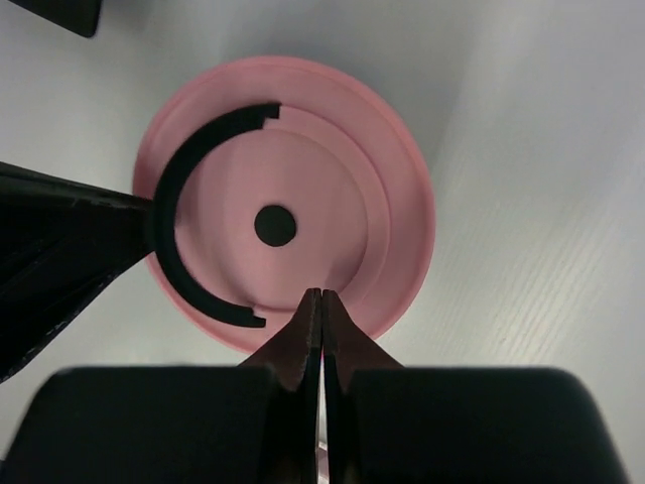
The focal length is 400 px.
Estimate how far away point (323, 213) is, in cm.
15.1
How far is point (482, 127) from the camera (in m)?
0.196
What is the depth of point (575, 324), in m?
0.220
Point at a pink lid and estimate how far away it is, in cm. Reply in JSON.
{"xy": [339, 161], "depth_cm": 14.3}
